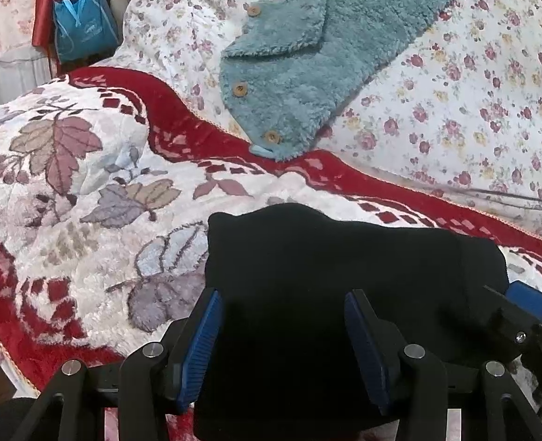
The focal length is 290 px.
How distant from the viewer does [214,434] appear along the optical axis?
4.70 inches

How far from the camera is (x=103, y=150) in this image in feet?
1.229

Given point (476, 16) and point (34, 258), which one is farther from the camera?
point (476, 16)

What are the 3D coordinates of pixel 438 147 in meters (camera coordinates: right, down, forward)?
(0.286, -0.127, 0.423)

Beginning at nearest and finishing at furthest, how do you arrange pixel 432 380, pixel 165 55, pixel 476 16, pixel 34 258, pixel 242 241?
pixel 432 380 → pixel 242 241 → pixel 34 258 → pixel 476 16 → pixel 165 55

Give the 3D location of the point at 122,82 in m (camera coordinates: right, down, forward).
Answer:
(-0.290, -0.268, 0.460)

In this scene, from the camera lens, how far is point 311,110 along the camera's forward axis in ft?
1.471

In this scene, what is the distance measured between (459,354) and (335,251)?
0.111 meters

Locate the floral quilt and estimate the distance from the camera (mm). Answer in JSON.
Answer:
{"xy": [495, 85], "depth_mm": 379}

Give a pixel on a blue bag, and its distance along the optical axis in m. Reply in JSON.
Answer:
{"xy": [82, 27], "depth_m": 0.594}

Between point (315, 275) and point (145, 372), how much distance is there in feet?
0.385

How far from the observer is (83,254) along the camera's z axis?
252 millimetres

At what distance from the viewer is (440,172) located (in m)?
0.431

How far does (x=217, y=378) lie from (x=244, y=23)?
0.632 metres

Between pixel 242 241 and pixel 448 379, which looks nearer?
pixel 448 379

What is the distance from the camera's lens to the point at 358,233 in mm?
192

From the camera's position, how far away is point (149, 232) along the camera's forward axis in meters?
0.285

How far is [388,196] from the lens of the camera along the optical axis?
40.6 cm

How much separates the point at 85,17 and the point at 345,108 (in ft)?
2.675

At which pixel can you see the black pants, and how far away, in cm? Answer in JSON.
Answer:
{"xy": [332, 287], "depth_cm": 16.3}
